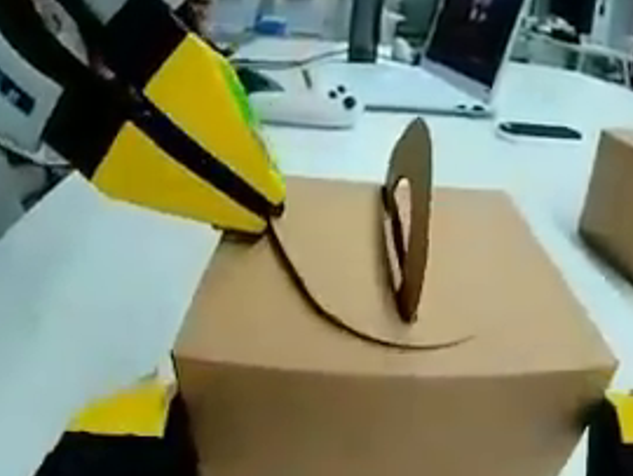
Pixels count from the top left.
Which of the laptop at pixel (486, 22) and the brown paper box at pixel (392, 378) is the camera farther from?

The laptop is further away.

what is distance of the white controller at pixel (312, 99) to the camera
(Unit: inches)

I'd estimate 20.8 in.

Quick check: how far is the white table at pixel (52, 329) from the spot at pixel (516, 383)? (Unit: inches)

It's about 8.2 in.

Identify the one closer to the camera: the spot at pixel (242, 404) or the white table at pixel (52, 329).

The spot at pixel (242, 404) is nearer the lens.

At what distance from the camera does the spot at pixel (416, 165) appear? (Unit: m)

Close to 0.127 m.

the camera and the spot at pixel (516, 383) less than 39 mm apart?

no

